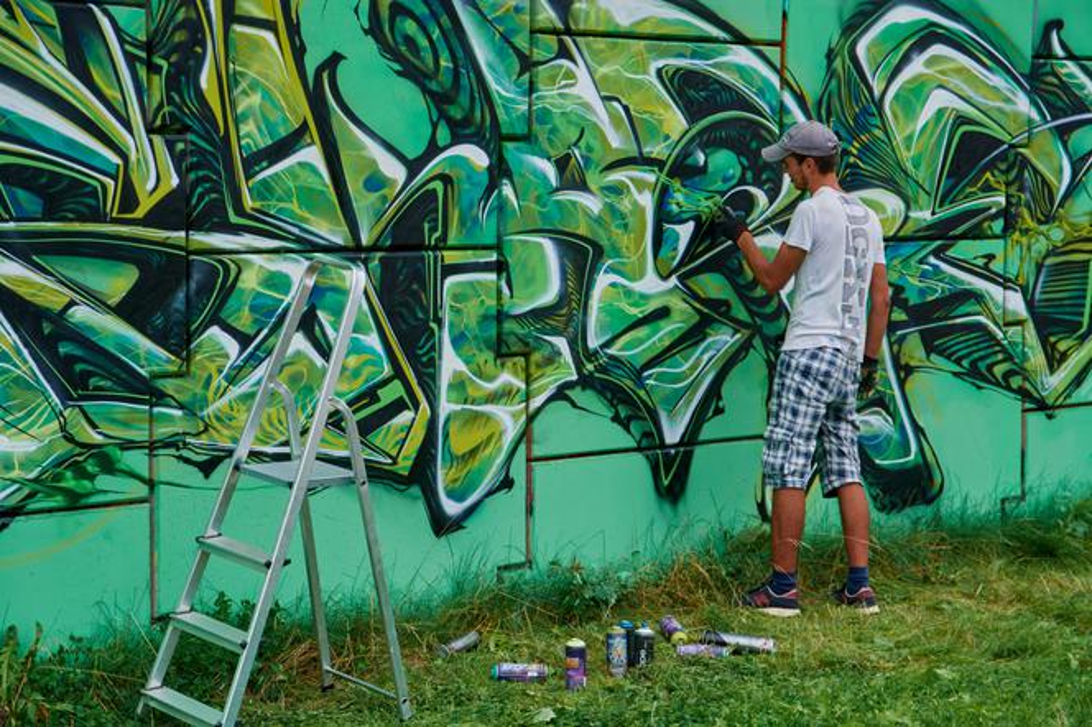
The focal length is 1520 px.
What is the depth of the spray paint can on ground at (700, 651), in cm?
592.2
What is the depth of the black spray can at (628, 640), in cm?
575.0
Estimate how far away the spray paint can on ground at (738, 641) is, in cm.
596.9
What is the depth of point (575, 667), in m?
5.570
